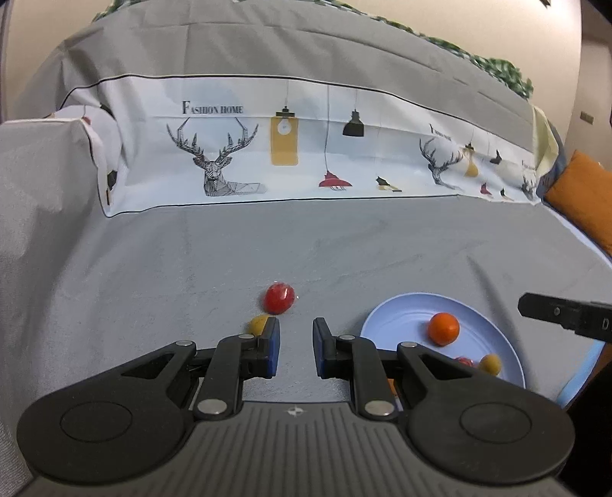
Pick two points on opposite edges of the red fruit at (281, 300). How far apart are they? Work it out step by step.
Actual size ≈ 3.0 cm
Edge pixels: (266, 292), (291, 305)
Size in the image = √((291 - 266)² + (305 - 292)²) = 28 px
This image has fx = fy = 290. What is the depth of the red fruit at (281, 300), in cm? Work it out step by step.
Depth = focal length × actual size / size in the image = 290 × 3.0 / 28 = 31.1 cm
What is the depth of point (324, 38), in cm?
50.5
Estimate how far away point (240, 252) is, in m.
0.373
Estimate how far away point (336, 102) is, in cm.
57.6
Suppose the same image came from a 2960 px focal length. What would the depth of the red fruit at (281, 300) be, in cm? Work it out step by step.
Depth = focal length × actual size / size in the image = 2960 × 3.0 / 28 = 317.1 cm
